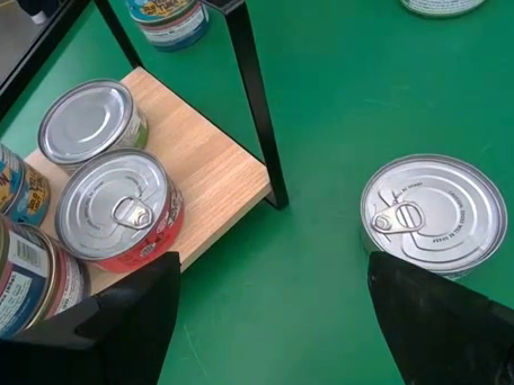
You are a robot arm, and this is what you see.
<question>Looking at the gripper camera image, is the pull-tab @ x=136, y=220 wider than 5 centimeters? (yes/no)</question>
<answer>no</answer>
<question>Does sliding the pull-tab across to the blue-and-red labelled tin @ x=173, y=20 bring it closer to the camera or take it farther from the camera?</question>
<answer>farther</answer>
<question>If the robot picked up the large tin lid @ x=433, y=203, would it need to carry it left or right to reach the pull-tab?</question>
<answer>left</answer>
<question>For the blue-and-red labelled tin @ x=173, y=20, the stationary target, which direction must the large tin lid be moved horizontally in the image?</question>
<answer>left</answer>
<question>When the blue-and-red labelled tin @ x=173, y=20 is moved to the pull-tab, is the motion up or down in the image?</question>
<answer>down</answer>
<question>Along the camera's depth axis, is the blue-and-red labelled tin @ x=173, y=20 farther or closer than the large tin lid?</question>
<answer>farther</answer>
